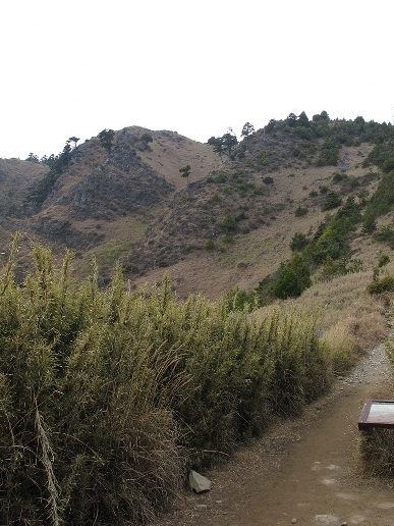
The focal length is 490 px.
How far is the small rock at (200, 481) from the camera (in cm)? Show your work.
Opposite edges: (197, 472), (197, 493)
Actual span ≈ 22.0 cm
Span in pixels = 493 - 472 = 21 px
Depth = focal length · actual span / span in pixels = 490 · 22.0 / 21 = 513.3 cm
